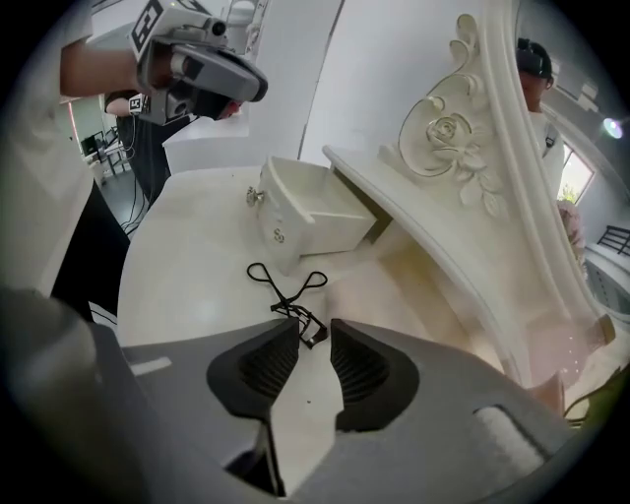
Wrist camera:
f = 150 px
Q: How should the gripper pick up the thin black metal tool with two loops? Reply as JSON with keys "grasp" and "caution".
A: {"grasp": "close the jaws gently across the metal frame near the middle", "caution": "use light force so the thin frame doesn't bend, and avoid scraping the tabletop"}
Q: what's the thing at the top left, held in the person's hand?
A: a grey and white hand-held gripper device
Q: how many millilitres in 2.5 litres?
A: 2.5 litres is 2500 millilitres.
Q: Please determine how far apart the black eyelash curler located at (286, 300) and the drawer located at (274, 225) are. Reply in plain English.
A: roughly 7.2 cm
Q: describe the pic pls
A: A wrist-view fisheye shot of a gripper over a cream dressing table with an open drawer, a black eyelash curler and an ornate mirror, with people nearby.
